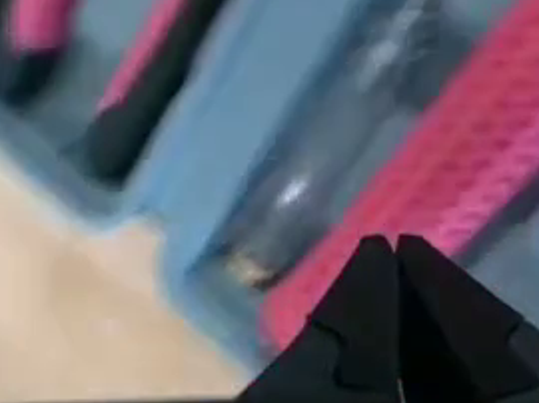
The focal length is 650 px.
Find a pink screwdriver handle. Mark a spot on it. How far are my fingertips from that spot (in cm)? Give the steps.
Where the fingertips would meet: pixel (405, 280), depth ~ 10.9 cm
Pink screwdriver handle: pixel (506, 108), depth ~ 12.2 cm
Forward = object depth - fingertip depth = 12.2 - 10.9 = 1.3 cm
Right of the fingertips ~ 2.0 cm
Down from the fingertips ~ -3.0 cm
Total distance = sqrt(forward**2 + right**2 + down**2) = sqrt(1.3**2 + 2.0**2 + (-3.0)**2) = 3.8 cm
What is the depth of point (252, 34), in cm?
13.7
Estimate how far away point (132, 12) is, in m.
0.155
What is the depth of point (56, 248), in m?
0.211
